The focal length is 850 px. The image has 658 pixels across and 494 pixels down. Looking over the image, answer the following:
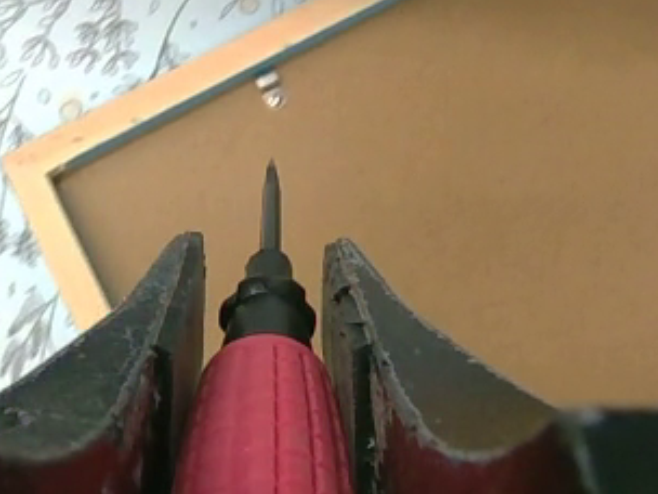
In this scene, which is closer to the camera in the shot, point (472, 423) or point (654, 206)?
point (472, 423)

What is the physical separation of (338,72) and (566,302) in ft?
0.420

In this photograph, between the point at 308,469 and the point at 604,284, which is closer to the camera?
the point at 308,469

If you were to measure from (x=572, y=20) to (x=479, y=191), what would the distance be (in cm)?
8.6

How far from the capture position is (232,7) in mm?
362

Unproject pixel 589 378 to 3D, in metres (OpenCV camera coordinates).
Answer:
(0.098, 0.049, 0.333)

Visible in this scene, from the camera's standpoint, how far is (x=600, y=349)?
0.335 meters

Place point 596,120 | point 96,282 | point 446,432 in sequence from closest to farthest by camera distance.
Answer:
point 446,432 → point 96,282 → point 596,120

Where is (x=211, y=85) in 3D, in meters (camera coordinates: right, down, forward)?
(-0.047, -0.065, 0.334)

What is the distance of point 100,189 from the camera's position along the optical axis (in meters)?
0.337

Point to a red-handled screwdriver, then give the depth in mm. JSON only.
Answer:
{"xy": [262, 479], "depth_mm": 94}

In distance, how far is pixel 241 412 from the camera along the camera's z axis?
0.104 metres

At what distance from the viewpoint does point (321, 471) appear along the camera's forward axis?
9.9 cm

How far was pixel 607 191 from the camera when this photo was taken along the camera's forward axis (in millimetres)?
344

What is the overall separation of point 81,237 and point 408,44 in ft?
0.511

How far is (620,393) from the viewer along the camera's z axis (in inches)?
13.10

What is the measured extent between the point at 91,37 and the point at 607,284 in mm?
236

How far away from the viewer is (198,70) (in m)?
0.335
